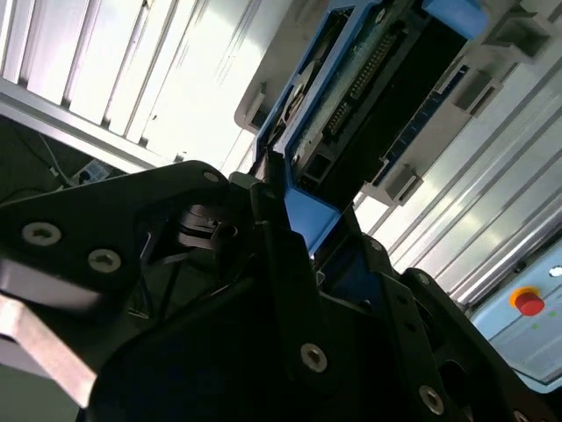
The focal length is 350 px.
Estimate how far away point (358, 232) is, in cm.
13.1
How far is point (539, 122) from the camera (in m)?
0.362
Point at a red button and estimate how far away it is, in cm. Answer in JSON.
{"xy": [529, 303], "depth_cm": 42.1}
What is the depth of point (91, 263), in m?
0.063
